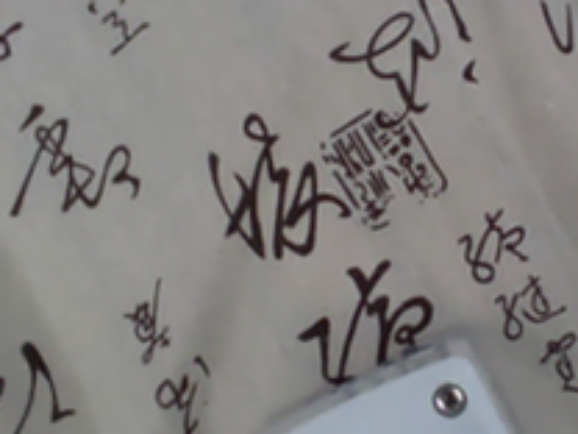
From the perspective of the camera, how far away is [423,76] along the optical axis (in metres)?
0.366

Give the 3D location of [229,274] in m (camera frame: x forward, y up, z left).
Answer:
(0.374, -0.017, 0.018)

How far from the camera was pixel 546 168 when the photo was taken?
1.189ft

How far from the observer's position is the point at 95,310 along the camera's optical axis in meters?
0.380

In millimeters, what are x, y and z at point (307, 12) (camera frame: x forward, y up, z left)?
(370, 60, -5)

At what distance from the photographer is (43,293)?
1.253 feet

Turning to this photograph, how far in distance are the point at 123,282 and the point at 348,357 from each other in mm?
70

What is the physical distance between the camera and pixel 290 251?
1.223 ft

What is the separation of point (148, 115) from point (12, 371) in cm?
8.6

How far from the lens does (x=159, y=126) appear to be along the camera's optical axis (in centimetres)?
37.6

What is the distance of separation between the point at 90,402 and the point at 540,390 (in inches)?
5.26

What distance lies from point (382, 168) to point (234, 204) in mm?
45

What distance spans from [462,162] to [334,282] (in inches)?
2.04

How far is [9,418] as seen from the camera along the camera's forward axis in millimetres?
384

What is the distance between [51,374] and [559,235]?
0.156 m

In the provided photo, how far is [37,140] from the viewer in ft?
1.251

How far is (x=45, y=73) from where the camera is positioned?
0.381 meters

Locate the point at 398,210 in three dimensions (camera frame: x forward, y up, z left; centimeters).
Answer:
(36.9, 0.2, -3.2)
